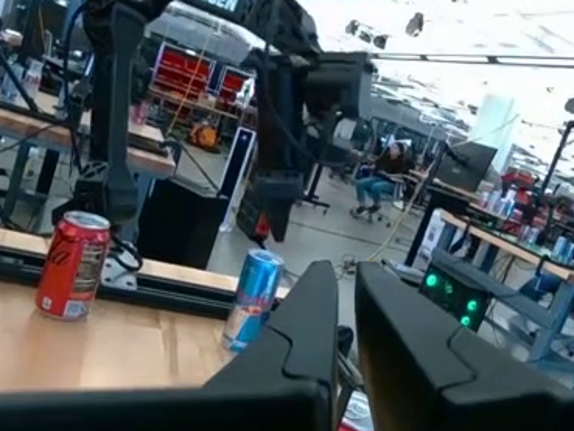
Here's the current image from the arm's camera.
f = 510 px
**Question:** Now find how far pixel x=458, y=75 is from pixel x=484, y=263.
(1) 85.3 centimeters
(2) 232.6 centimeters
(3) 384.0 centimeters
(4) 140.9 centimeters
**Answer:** (2) 232.6 centimeters

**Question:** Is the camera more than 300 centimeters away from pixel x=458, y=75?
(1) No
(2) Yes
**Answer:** (2) Yes

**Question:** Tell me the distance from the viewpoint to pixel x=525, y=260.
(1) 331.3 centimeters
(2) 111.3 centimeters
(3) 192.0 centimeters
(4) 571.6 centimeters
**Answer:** (1) 331.3 centimeters

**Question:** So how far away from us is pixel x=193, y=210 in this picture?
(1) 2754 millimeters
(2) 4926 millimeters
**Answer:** (1) 2754 millimeters

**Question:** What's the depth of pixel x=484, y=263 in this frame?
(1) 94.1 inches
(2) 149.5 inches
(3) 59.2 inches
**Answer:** (2) 149.5 inches

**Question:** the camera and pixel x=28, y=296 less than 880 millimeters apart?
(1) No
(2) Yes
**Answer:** (2) Yes

